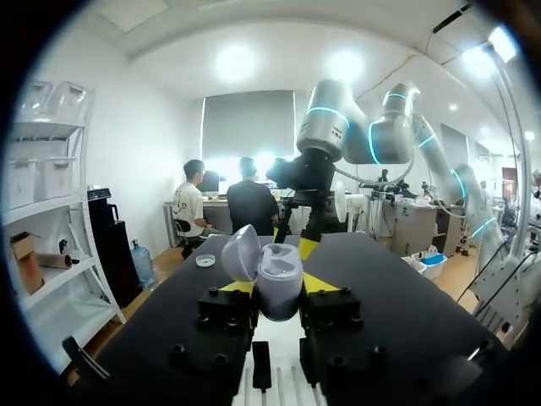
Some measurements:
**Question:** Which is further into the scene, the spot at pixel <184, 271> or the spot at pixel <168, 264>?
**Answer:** the spot at pixel <168, 264>

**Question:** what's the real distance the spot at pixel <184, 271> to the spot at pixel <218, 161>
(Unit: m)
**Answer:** 2.60 m

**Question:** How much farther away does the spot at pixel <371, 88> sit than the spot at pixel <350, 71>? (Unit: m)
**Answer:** 0.34 m

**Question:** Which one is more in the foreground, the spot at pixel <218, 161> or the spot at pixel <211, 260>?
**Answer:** the spot at pixel <211, 260>

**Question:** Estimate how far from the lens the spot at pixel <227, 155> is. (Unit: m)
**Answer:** 2.73 m

